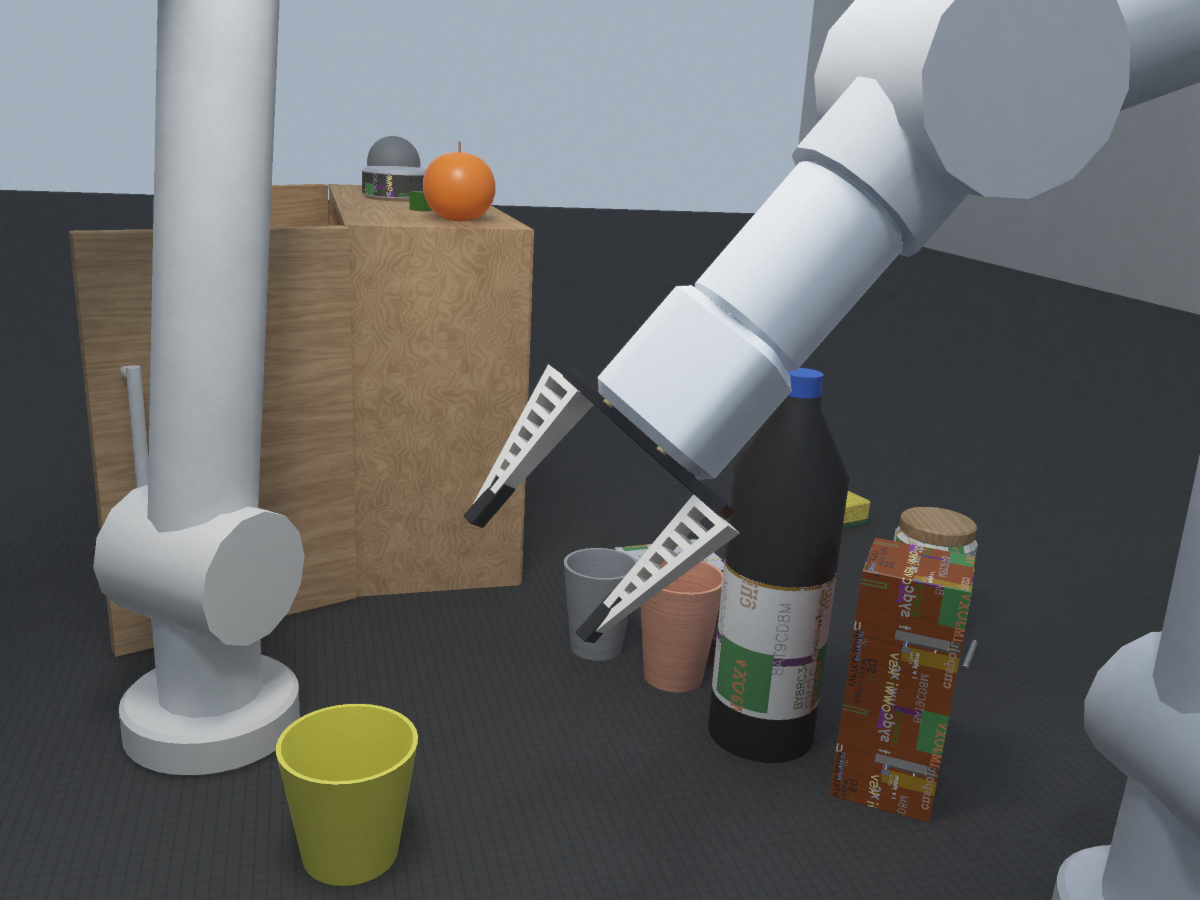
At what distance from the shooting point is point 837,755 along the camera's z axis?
0.780m

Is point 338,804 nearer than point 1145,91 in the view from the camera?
No

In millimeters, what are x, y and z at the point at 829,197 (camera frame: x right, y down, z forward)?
(97, -106, 435)

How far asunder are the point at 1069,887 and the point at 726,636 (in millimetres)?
288

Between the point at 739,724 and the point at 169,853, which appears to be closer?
the point at 169,853

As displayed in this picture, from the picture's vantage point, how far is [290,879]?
67.7 centimetres

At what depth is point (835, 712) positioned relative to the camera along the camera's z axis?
905 millimetres

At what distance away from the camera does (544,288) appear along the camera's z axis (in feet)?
9.633

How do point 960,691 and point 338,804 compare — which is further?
point 960,691

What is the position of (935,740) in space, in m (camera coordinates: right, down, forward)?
(0.243, 0.210, 0.748)

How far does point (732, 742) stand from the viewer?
83.5cm

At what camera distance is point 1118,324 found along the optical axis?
289.4cm

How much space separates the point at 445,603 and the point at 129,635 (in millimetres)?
296

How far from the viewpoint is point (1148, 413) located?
1.963 m

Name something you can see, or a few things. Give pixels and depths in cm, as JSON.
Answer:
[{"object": "box", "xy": [901, 676], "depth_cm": 74.4}]

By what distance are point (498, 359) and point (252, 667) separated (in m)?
0.381

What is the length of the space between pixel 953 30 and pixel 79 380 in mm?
1718

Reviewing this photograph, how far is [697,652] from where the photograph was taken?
2.985 ft
